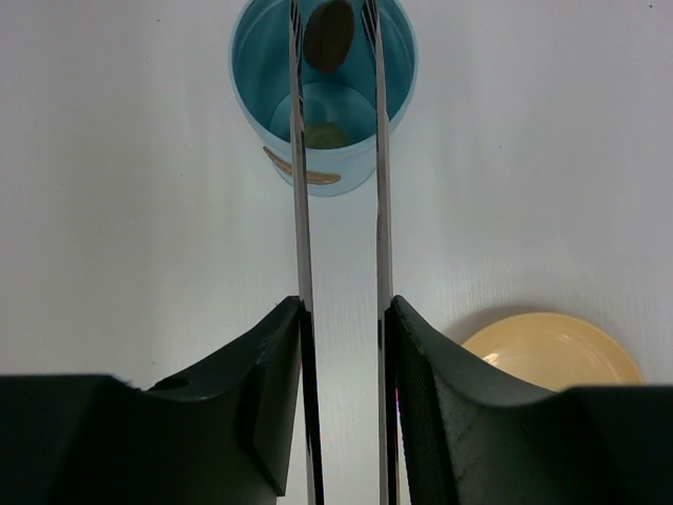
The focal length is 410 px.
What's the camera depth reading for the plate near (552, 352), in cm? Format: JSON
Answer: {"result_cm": 37.1}
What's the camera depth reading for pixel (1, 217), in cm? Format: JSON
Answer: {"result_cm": 36.8}
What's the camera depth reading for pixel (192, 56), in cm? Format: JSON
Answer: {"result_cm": 37.4}
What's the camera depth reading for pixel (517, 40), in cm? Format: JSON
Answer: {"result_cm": 38.2}
